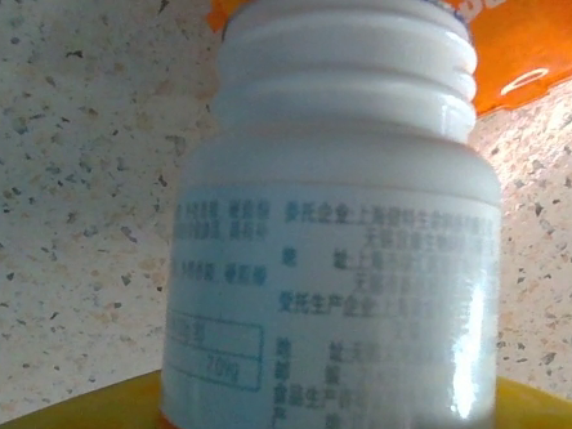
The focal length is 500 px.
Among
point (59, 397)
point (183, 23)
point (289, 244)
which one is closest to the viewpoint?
point (289, 244)

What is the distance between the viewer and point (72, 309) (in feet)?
0.447

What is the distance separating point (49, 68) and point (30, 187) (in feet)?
0.097

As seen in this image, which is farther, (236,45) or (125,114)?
(125,114)

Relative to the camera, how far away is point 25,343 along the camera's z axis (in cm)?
14.2

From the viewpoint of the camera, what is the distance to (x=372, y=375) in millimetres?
54

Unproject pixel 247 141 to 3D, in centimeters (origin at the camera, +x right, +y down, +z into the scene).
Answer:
(-0.4, -0.8, 5.8)

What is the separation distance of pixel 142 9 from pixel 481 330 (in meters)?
0.087

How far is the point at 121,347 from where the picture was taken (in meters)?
0.142

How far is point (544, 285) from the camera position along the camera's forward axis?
127 millimetres

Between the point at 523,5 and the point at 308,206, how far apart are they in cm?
5.3

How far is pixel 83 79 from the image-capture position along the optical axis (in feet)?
0.355

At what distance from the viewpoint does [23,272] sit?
131 mm

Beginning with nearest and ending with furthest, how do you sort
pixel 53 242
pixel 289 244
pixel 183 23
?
pixel 289 244 → pixel 183 23 → pixel 53 242

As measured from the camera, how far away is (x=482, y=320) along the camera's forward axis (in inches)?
2.39

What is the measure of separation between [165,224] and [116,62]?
0.039 m

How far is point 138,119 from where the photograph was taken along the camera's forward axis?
11.2cm

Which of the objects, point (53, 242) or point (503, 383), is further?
point (53, 242)

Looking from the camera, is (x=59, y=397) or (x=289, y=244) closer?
(x=289, y=244)

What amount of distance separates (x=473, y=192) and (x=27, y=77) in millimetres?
96

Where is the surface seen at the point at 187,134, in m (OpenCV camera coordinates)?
(-0.022, -0.018, 0.113)

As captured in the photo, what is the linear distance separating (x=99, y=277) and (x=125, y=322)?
1.5cm

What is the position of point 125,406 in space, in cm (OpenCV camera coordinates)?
(-2.3, 2.8, 7.3)
